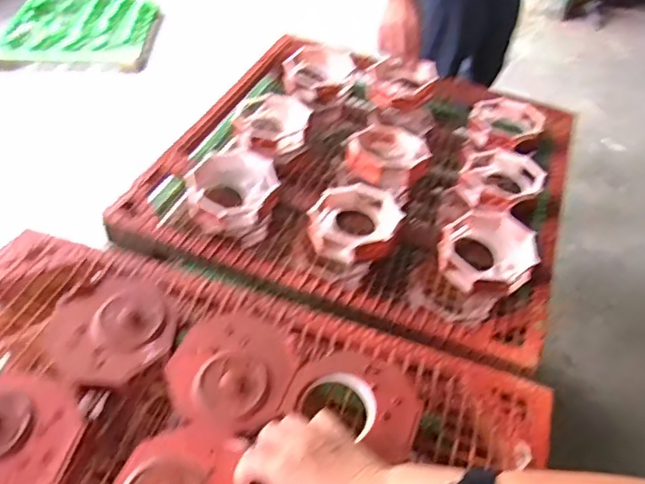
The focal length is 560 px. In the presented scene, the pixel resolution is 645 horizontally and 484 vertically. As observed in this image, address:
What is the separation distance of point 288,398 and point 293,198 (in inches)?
14.92

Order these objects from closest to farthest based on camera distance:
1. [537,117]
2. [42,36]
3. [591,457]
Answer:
[537,117] → [591,457] → [42,36]

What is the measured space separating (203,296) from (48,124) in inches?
71.85

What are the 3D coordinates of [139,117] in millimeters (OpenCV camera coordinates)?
(-710, -486, 2231)

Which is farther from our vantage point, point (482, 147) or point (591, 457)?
point (591, 457)

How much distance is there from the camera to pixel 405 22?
1.020 m

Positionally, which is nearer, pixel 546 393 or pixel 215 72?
pixel 546 393

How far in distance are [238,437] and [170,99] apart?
2030 millimetres

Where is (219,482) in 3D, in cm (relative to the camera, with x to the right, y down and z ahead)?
(-8.4, 19.8, 46.7)

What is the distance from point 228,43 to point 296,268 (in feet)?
6.851

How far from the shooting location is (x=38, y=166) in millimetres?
2027

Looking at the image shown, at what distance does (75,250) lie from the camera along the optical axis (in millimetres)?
652

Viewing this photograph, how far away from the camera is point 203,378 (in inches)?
20.35

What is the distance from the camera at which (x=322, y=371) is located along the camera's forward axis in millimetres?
529

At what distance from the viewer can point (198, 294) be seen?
2.053 ft

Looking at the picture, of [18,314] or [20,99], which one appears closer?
[18,314]

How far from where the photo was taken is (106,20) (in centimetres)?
258.5

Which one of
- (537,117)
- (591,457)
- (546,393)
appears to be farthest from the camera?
(591,457)

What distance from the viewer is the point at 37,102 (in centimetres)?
222.8

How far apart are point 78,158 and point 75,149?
0.041 metres

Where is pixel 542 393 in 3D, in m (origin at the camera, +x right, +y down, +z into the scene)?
(0.222, 0.153, 0.554)

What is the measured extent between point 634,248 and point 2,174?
7.198ft

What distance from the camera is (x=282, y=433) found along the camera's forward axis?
44.3 centimetres
